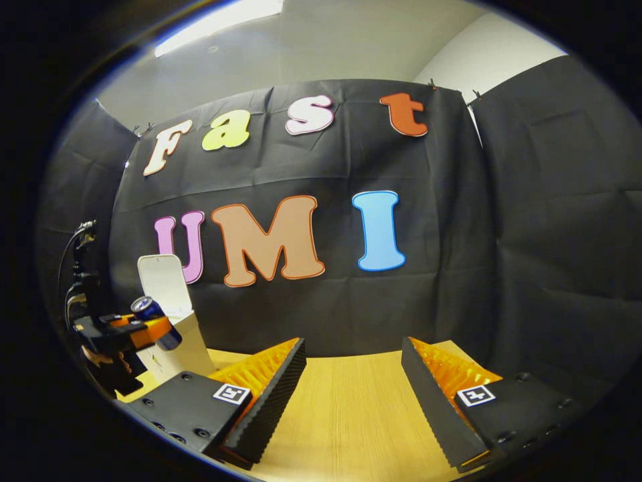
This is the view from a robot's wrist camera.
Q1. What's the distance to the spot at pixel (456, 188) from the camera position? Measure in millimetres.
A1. around 675 millimeters

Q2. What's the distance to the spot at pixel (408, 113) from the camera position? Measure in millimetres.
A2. around 711 millimeters

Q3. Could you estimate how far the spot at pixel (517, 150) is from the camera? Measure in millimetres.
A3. around 488 millimeters

